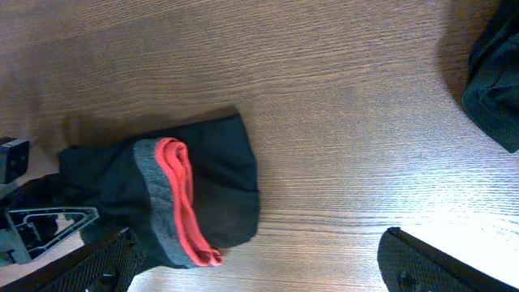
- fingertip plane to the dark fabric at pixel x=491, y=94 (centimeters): 15.5
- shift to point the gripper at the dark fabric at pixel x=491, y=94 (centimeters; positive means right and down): (20.3, -1.7)
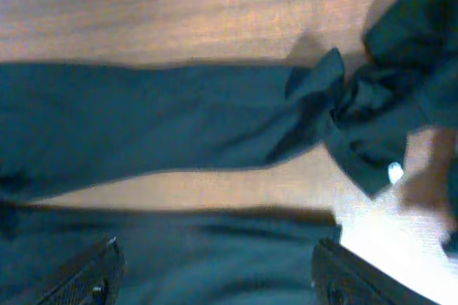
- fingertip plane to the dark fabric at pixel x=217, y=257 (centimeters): 16.7
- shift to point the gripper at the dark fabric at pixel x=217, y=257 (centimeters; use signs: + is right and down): (0.0, 17.3)
